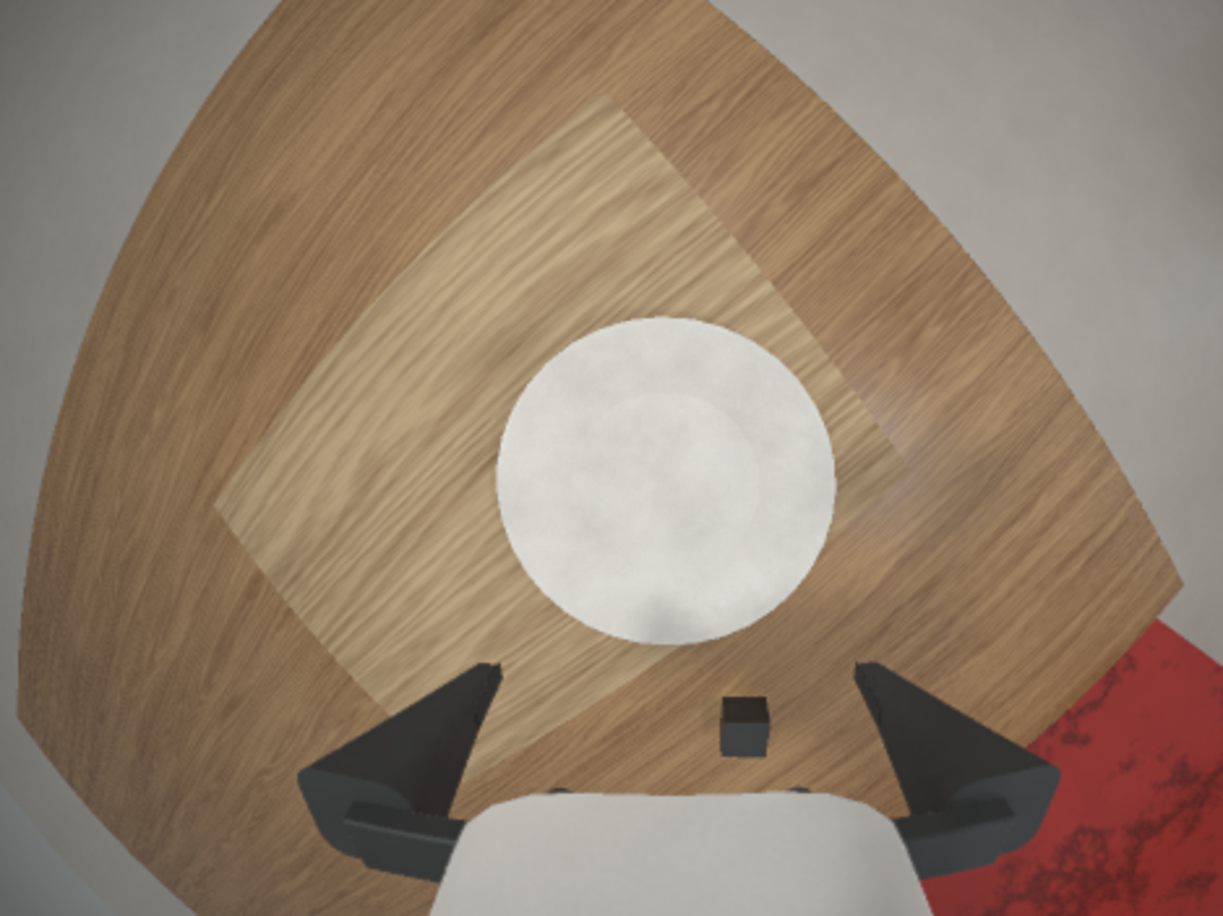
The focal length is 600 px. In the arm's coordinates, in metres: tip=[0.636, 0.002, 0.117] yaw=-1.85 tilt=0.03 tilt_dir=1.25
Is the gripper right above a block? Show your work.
Block: at (744, 726)
Where the gripper would land: (687, 482)
Gap right in the picture ~ 0.036 m
Gap up in the picture ~ -0.147 m
Picture right, in the arm's axes = (cos(yaw), sin(yaw)) = (cos(-1.85), sin(-1.85)) = (-0.276, -0.961)
Picture up, in the arm's axes = (-sin(yaw), cos(yaw)) = (0.961, -0.276)
Move = gap right * picture right + gap up * picture up = 0.036 * (-0.276, -0.961) + (-0.147) * (0.961, -0.276) = (-0.151, 0.006) m
Goal = tip + move = (0.636, 0.002) + (-0.151, 0.006) = (0.485, 0.008) m
Length of the move = sqrt((-0.151)**2 + 0.006**2) = 0.151 m
Lined up (within 0.02 m)? 0.151 >= 0.02, so no
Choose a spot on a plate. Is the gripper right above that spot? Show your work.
Plate: at (666, 481)
Where the gripper would land: (687, 482)
Gap right in the picture ~ -0.011 m
Gap up in the picture ~ 0.000 m
Picture right, in the arm's axes = (cos(yaw), sin(yaw)) = (cos(-1.85), sin(-1.85)) = (-0.276, -0.961)
Picture up, in the arm's axes = (-sin(yaw), cos(yaw)) = (0.961, -0.276)
Move = gap right * picture right + gap up * picture up = -0.011 * (-0.276, -0.961) + 0.000 * (0.961, -0.276) = (0.003, 0.011) m
Goal = tip + move = (0.636, 0.002) + (0.003, 0.011) = (0.639, 0.013) m
Length of the move = sqrt(0.003**2 + 0.011**2) = 0.011 m
Lined up (within 0.02 m)? 0.011 < 0.02, so yes
